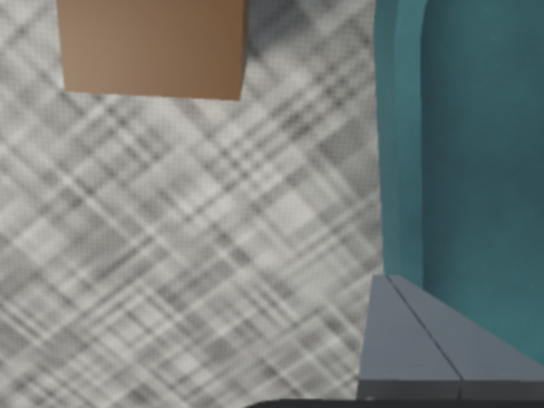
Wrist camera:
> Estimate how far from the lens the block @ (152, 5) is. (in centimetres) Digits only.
10.1
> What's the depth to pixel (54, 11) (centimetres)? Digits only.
14.8
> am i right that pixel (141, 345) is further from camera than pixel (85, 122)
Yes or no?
Yes
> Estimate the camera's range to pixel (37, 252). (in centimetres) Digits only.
18.9
